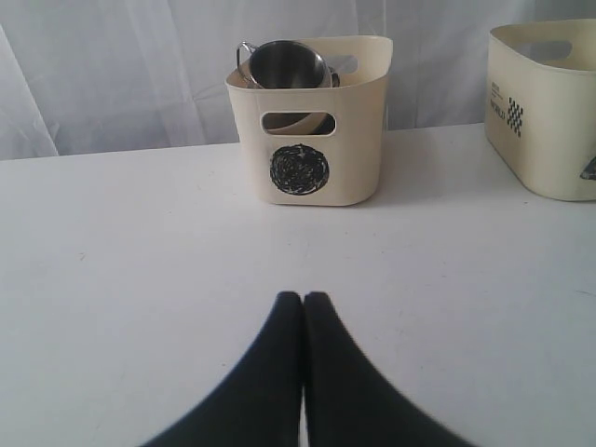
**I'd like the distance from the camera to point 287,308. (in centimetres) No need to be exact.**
Point 287,308 lies at roughly 11 centimetres from the camera.

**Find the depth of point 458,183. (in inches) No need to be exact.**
Seen from the camera, point 458,183 lies at a depth of 22 inches.

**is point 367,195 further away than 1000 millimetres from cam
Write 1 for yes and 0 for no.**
0

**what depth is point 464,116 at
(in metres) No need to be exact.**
The estimated depth of point 464,116 from the camera is 0.77 metres.

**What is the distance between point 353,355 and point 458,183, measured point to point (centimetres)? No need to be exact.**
Straight-line distance, point 353,355 to point 458,183: 50 centimetres.

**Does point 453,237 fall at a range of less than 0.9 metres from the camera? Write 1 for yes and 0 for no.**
1

